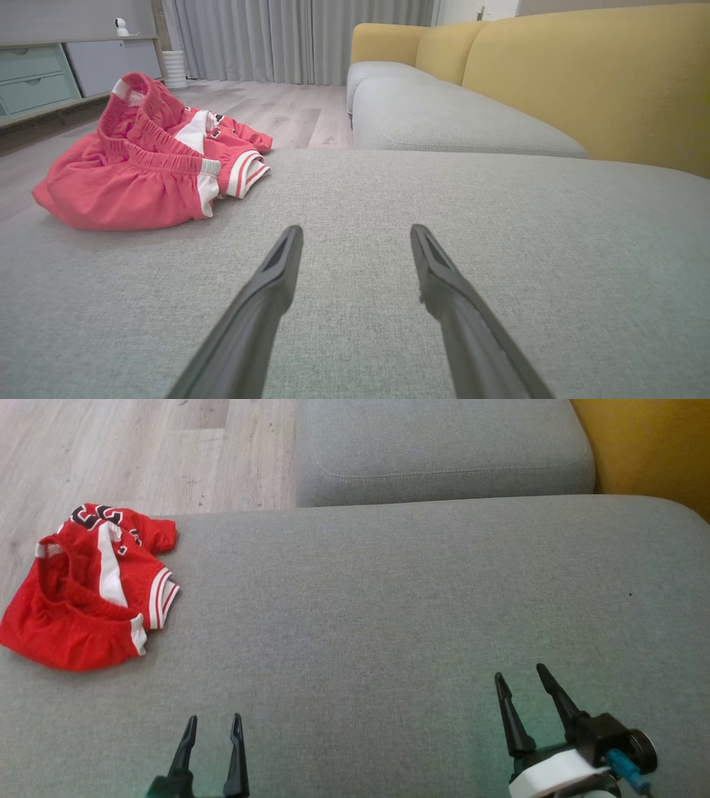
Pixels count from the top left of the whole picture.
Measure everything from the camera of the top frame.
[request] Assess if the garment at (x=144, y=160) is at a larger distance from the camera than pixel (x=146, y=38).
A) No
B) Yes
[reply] A) No
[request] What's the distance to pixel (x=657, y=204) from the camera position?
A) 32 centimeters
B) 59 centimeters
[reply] A) 32 centimeters
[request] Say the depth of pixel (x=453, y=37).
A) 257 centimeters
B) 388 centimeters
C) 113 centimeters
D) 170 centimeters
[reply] D) 170 centimeters
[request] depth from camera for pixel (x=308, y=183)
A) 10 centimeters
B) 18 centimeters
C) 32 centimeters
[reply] C) 32 centimeters
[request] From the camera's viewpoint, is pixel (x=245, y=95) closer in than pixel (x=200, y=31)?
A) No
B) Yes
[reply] B) Yes
